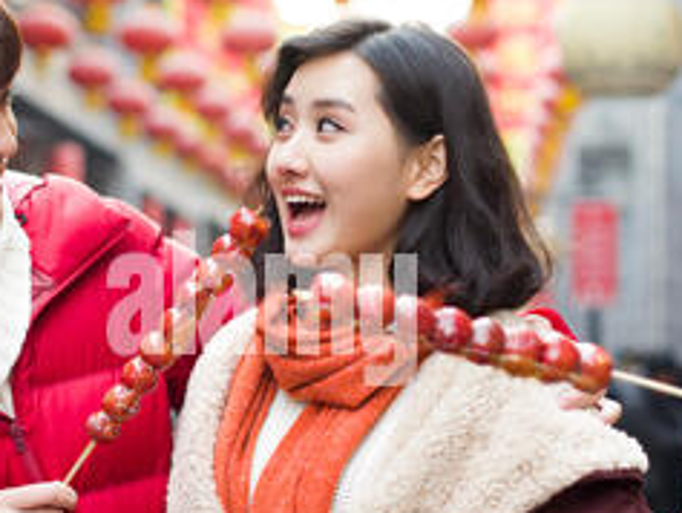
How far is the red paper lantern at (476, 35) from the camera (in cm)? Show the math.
Endpoints: (449, 34), (498, 34)
True size: about 33.6 cm
Size in the image = 498 - 449 = 49 px
Focal length: about 1350 px
Distance = focal length * true size / size in the image = 1350 * 33.6 / 49 = 925.7 cm
